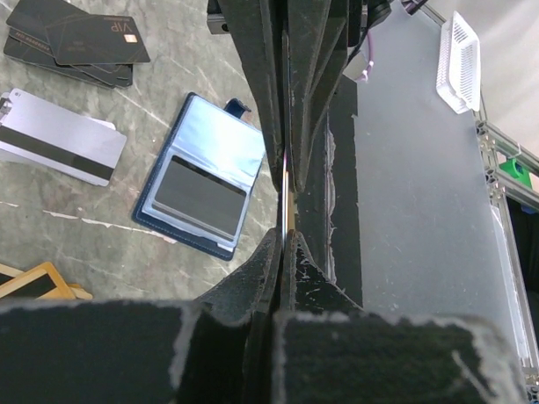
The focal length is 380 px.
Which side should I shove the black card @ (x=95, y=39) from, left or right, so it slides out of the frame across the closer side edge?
right
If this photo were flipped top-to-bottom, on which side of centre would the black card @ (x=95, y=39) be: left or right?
left
